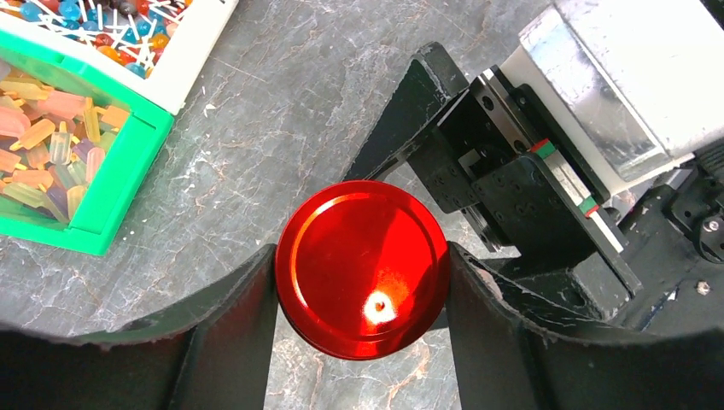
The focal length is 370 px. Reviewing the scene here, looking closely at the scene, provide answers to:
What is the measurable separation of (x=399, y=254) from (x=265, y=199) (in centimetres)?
20.8

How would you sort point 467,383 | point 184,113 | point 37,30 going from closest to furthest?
point 467,383 < point 37,30 < point 184,113

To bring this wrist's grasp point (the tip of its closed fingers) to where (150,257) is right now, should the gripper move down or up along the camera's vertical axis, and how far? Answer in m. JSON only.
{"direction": "down", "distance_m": 0.023}

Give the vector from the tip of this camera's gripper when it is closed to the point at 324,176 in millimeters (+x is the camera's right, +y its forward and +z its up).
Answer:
(-35, 170, 44)

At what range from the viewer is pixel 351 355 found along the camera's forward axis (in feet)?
0.401

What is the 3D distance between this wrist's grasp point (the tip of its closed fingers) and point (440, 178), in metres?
0.068

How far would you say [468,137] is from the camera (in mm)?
169

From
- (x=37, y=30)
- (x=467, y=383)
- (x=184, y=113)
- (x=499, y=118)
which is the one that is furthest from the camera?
(x=184, y=113)

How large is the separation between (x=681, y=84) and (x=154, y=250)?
1.097ft

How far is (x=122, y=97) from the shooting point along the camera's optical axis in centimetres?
26.3

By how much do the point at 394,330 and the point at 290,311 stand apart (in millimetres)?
36

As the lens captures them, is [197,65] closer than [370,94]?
Yes

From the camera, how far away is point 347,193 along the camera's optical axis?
134mm

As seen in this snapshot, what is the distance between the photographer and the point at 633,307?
313 mm

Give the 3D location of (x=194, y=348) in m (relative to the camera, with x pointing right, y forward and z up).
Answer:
(-0.032, 0.068, -0.027)

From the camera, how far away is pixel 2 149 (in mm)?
290

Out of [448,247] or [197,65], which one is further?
[197,65]

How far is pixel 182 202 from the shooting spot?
308mm

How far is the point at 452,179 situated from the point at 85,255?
299 millimetres

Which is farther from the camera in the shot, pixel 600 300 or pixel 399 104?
pixel 399 104

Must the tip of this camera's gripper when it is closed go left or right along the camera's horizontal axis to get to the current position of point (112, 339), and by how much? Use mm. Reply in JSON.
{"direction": "left", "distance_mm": 40}

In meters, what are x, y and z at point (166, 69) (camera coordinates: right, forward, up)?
(-0.155, 0.283, 0.106)

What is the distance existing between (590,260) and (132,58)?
351mm

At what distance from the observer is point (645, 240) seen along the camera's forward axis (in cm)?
32.5

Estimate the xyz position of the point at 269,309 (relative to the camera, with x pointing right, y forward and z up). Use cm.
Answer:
(-3.2, 12.0, -3.4)

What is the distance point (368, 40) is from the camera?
0.345 metres

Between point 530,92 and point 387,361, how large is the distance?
0.785 feet
